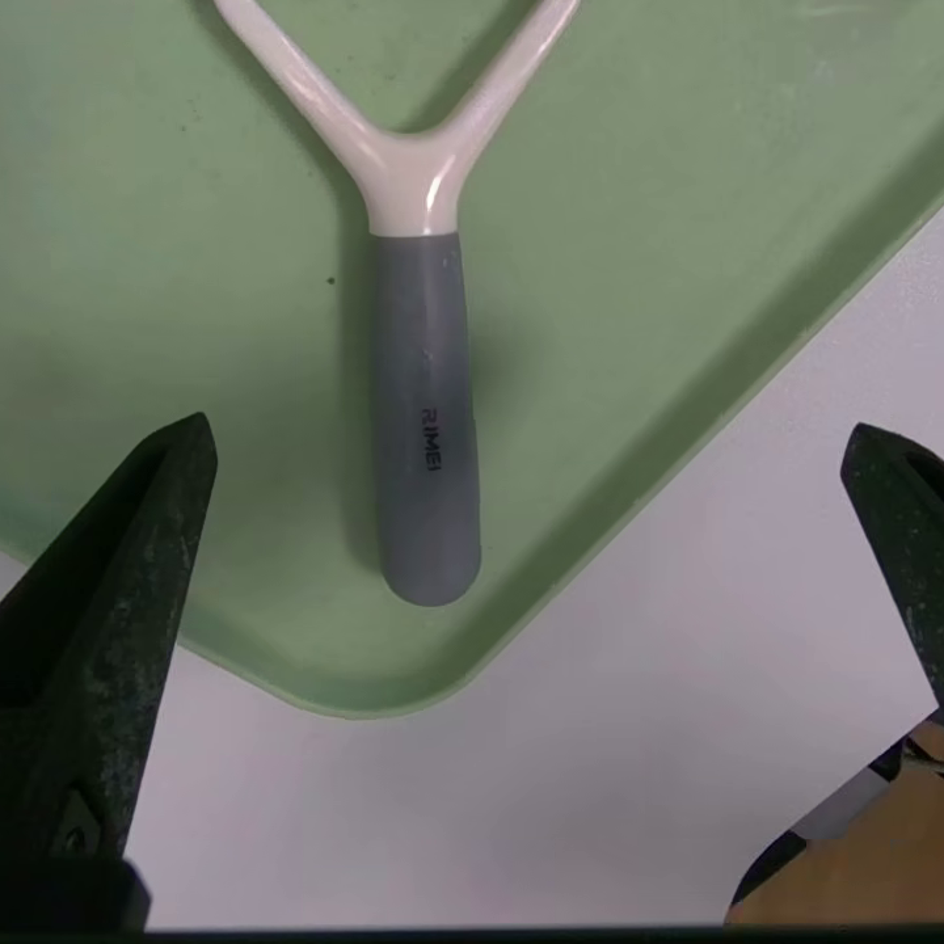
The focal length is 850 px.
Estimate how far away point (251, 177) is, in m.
0.165
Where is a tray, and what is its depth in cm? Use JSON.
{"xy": [1, 218], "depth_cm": 16.2}
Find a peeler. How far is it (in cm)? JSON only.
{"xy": [409, 168], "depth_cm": 15.4}
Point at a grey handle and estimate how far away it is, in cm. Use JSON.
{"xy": [421, 338], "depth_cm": 16.4}
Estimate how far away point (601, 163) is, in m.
0.171
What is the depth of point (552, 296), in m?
0.183
